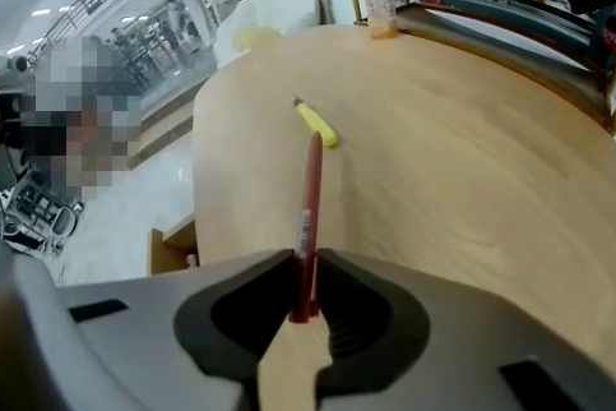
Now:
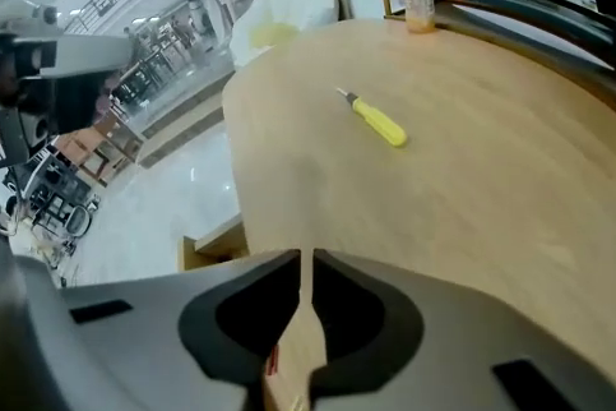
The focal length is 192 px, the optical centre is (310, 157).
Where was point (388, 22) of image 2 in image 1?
[356, 27]
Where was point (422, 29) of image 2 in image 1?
[384, 35]
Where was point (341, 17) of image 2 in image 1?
[322, 21]
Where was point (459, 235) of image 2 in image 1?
[370, 230]
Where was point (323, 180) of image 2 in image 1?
[260, 177]
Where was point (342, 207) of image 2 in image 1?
[271, 201]
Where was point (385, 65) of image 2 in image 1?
[340, 70]
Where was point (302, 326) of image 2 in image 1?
hidden
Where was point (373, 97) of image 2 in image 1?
[324, 102]
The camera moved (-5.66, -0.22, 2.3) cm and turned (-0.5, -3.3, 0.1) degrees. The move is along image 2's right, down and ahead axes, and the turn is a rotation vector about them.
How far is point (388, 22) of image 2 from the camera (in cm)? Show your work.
Same point in image 1: (356, 27)
Lens distortion: too large to triangulate
Depth by eye ≈ 45.1 cm
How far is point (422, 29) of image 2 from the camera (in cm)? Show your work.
Same point in image 1: (384, 35)
Lens distortion: too large to triangulate
Depth by eye ≈ 33.7 cm
